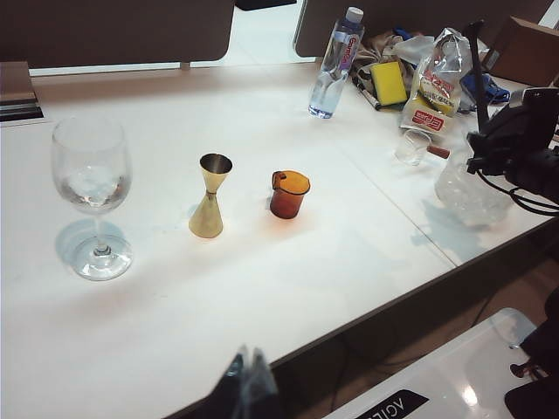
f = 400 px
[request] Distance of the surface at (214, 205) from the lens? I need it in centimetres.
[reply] about 58.0 cm
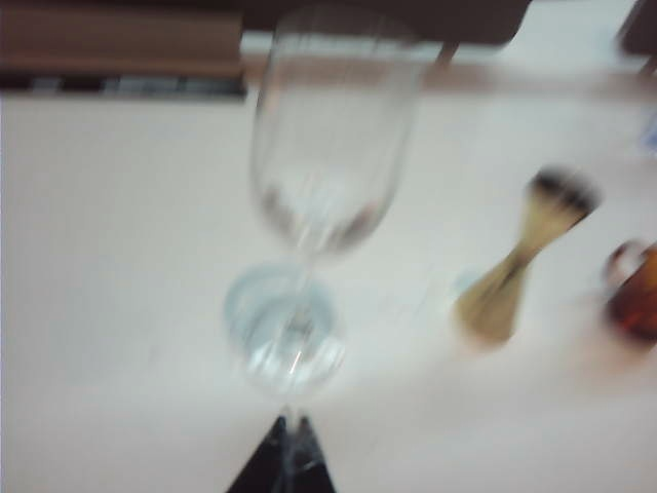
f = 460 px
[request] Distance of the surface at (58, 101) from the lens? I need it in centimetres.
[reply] about 50.0 cm
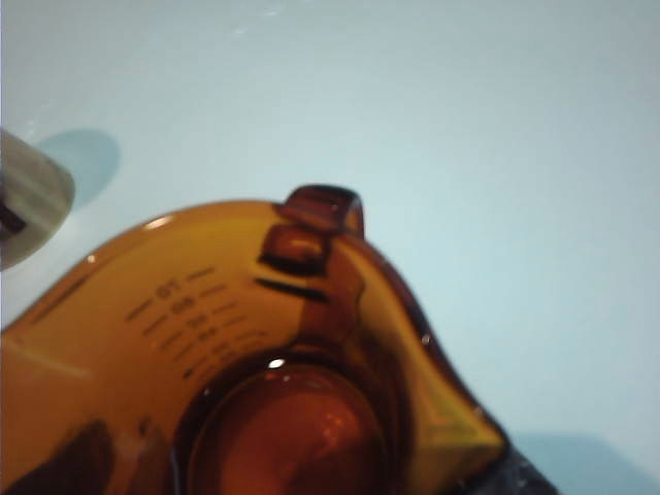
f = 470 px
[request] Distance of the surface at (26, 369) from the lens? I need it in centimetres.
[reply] about 6.7 cm
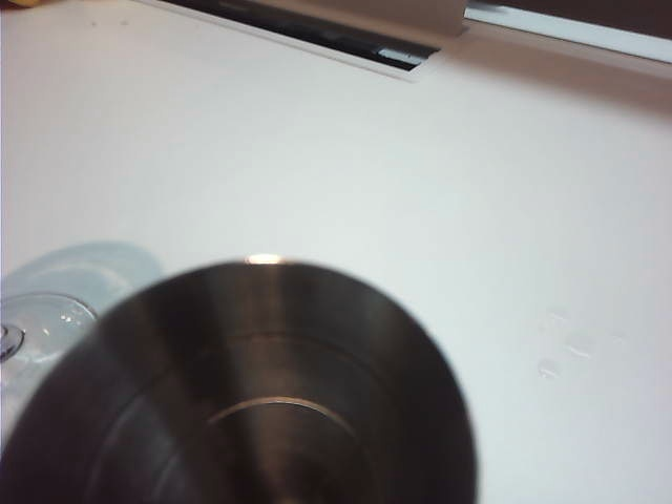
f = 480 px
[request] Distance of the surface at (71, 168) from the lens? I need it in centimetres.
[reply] about 29.6 cm
